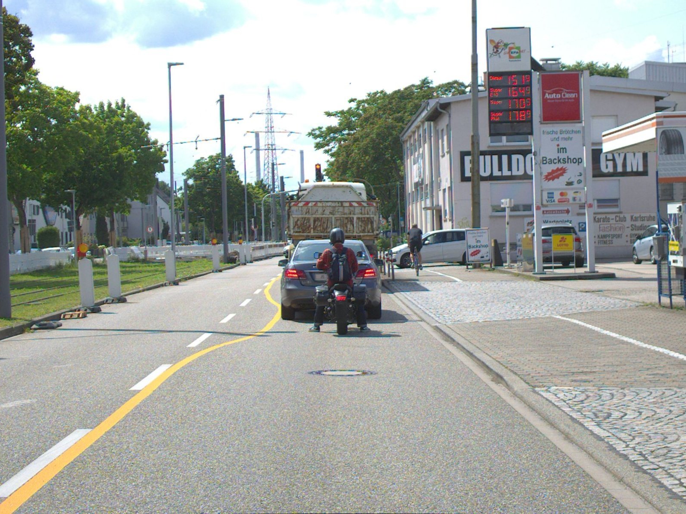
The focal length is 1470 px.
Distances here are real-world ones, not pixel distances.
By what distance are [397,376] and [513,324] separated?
7.72 meters

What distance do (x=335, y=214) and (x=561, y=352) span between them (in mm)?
22255

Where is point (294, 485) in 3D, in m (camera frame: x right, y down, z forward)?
(-0.29, 1.38, 8.88)

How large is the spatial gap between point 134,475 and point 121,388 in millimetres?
5458

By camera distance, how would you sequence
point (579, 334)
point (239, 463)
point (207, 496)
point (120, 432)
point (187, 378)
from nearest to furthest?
point (207, 496) → point (239, 463) → point (120, 432) → point (187, 378) → point (579, 334)

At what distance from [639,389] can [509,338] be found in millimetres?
6730

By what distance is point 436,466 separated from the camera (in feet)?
31.4

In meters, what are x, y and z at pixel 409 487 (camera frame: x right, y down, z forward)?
(0.40, 1.37, 8.76)

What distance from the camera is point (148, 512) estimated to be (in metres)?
8.04

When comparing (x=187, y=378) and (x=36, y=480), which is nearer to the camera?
(x=36, y=480)

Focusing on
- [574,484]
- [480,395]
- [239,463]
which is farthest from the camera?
[480,395]

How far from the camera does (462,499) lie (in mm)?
8402

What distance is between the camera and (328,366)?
17.1m

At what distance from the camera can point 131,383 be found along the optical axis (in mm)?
15204

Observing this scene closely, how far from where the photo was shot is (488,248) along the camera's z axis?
52.5 meters

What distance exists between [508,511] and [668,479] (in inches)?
50.7

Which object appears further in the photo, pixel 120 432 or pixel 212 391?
pixel 212 391

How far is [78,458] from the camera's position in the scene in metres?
9.89

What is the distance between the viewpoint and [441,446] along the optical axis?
34.7 ft

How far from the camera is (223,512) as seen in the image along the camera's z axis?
8038mm

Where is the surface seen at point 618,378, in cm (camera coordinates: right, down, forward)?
(278, 121, 1483)

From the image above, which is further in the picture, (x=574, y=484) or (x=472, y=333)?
(x=472, y=333)

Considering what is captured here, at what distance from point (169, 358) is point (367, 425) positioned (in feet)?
23.3
